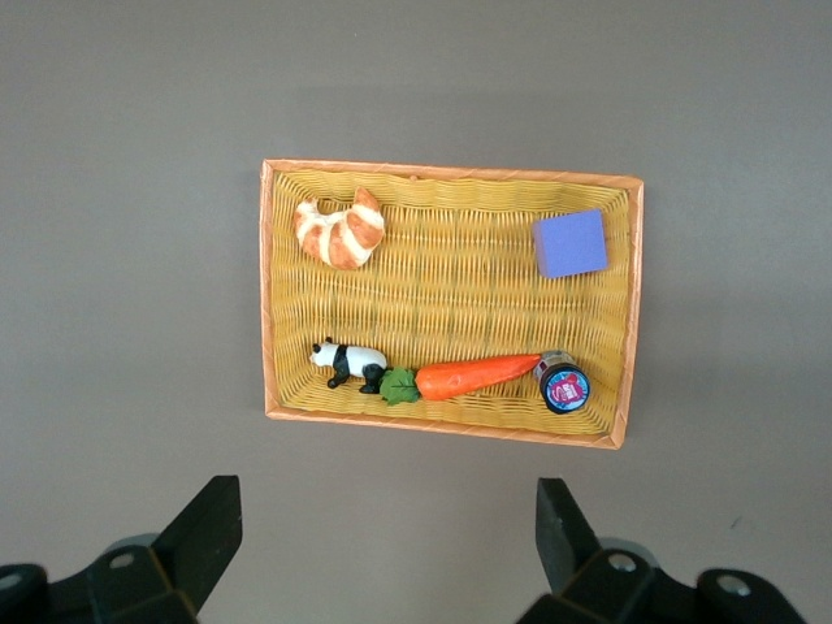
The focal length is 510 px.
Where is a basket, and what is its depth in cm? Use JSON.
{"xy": [451, 289], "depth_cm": 58.8}
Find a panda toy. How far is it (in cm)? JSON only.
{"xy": [365, 363], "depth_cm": 57.7}
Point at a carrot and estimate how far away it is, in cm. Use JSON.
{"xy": [446, 380], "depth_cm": 56.8}
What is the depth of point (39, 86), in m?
0.60
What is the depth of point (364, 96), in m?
0.57
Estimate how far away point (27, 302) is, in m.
0.64
